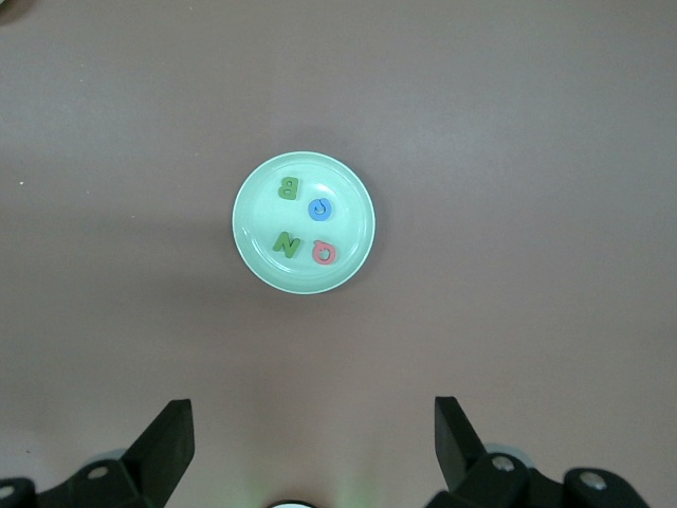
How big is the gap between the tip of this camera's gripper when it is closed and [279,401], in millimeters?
518

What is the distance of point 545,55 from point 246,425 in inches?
27.38

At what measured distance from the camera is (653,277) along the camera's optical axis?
0.588 meters

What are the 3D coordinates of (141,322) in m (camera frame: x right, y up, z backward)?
(-0.309, -0.103, -0.630)

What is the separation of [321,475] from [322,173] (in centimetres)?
48.5

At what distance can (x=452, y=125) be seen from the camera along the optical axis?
561 millimetres

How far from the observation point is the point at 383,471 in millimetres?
661

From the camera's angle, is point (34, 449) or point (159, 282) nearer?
point (159, 282)

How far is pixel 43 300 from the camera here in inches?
24.74

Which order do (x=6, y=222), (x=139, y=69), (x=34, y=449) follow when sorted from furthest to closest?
(x=34, y=449) → (x=6, y=222) → (x=139, y=69)

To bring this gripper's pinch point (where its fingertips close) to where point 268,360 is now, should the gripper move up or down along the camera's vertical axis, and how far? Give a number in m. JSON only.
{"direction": "down", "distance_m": 0.102}

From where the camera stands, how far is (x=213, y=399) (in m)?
0.649

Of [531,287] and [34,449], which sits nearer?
[531,287]

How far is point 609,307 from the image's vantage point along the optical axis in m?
0.598

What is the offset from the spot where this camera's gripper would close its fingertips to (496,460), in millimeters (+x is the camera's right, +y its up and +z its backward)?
(51, 7, 59)

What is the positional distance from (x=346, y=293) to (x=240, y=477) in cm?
36.2

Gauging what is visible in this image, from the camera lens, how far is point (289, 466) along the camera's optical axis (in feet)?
2.183

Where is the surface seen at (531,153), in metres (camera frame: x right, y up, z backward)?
(0.264, 0.141, -0.563)

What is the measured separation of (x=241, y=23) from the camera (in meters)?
0.547

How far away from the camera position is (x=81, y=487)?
9.8cm

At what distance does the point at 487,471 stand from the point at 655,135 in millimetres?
636

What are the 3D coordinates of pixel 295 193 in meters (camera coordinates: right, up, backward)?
(-0.064, 0.088, -0.580)

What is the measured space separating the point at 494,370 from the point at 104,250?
0.618 m

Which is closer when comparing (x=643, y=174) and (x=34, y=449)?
(x=643, y=174)

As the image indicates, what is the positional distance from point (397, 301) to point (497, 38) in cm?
38.3

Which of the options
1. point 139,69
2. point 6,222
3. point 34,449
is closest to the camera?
point 139,69

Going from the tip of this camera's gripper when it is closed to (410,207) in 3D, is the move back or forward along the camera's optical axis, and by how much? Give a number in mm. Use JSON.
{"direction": "forward", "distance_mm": 420}
